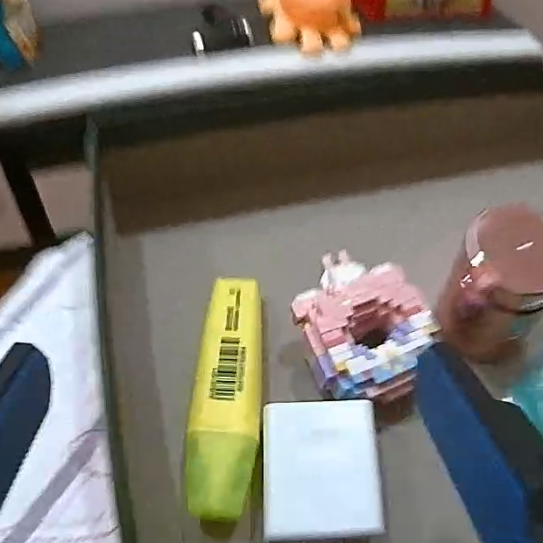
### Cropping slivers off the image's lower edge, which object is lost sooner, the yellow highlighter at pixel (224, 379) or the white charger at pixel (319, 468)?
the white charger

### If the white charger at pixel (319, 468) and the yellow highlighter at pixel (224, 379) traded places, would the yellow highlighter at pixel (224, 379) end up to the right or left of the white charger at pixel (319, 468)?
right

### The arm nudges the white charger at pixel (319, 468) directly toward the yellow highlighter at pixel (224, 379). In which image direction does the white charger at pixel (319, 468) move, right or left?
left

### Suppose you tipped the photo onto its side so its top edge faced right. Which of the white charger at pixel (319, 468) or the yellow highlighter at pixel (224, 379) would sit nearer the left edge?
the white charger

